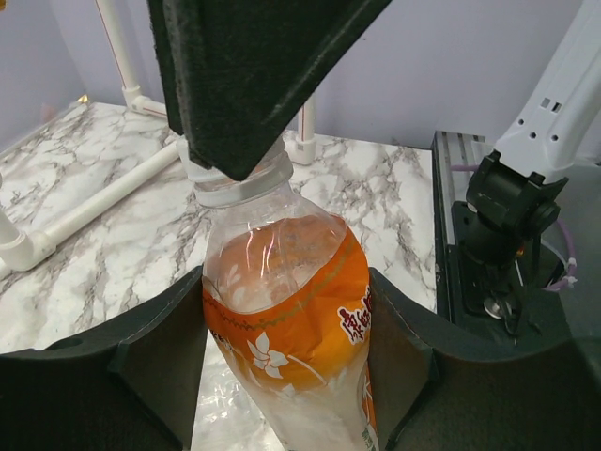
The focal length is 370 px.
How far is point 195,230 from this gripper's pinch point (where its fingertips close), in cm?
38.3

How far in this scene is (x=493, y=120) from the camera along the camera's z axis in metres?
0.67

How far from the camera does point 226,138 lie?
0.229ft

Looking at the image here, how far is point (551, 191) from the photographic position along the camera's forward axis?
36.4cm

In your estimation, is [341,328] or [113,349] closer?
[113,349]

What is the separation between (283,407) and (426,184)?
0.54 metres

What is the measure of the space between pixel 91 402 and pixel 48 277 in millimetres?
465

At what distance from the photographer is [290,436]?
0.14m

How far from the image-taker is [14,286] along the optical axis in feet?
1.41

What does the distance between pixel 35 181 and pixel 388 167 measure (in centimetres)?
57.0

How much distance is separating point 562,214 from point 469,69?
0.28 m

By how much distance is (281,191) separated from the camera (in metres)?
0.11

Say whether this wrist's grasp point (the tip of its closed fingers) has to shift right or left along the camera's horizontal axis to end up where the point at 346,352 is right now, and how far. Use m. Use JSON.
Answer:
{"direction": "right", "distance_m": 0.019}

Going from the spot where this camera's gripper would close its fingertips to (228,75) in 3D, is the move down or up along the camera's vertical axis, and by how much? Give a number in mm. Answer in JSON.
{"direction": "up", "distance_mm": 46}

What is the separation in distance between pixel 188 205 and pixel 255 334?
18.47 inches

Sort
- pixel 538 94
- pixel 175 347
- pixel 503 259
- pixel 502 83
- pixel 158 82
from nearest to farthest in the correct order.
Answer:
pixel 175 347
pixel 538 94
pixel 503 259
pixel 502 83
pixel 158 82

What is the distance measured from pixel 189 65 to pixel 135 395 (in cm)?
6.8

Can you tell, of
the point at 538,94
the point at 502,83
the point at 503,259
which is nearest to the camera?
the point at 538,94

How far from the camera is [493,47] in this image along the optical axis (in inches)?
23.02

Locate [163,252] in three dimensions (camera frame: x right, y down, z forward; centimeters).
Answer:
(-18.1, 2.9, 47.5)

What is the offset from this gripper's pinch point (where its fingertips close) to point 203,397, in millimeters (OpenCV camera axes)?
(-88, 140, 197)

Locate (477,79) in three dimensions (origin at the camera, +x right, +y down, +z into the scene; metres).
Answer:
(0.297, -0.258, 0.624)

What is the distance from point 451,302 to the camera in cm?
43.3

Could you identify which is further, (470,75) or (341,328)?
(470,75)

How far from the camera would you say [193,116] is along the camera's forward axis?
6.7 centimetres

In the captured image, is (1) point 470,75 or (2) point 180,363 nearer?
(2) point 180,363

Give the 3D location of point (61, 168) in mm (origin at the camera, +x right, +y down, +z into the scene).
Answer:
(-397, -101, 597)
